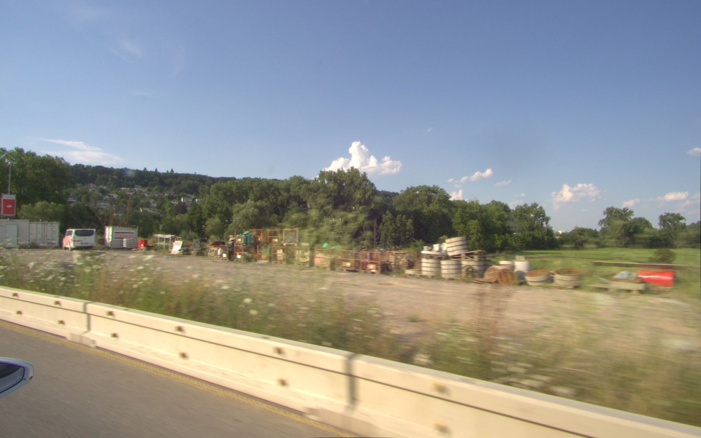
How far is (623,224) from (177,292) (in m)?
5.23

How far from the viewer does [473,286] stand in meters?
11.7

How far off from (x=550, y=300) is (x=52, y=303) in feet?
32.7

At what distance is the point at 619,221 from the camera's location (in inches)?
131

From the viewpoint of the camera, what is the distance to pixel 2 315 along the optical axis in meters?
5.81

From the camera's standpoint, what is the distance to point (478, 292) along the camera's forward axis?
10.2 metres

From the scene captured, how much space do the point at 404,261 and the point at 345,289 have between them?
672 centimetres

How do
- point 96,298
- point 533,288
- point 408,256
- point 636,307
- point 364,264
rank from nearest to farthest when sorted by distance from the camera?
point 96,298, point 636,307, point 533,288, point 364,264, point 408,256

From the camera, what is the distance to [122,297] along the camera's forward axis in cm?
578

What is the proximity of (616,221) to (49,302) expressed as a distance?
708cm

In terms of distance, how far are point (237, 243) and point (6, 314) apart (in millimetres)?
16772

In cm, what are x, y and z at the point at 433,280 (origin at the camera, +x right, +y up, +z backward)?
(308, -196, -1337)

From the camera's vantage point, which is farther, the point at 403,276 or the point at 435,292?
the point at 403,276

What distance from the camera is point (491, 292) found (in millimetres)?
10252

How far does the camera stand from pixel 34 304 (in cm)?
550

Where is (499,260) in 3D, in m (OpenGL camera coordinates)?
(6.70, -1.48, -16.16)

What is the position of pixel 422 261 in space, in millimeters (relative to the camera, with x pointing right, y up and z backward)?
(3167, -1512, -15916)

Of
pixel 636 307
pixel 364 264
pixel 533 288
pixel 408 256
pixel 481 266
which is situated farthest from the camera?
pixel 408 256

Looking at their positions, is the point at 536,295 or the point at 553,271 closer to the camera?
the point at 536,295

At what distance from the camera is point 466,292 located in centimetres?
1035

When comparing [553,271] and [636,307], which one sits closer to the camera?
[636,307]

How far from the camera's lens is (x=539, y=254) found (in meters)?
15.6

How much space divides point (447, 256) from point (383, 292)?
5.96 metres
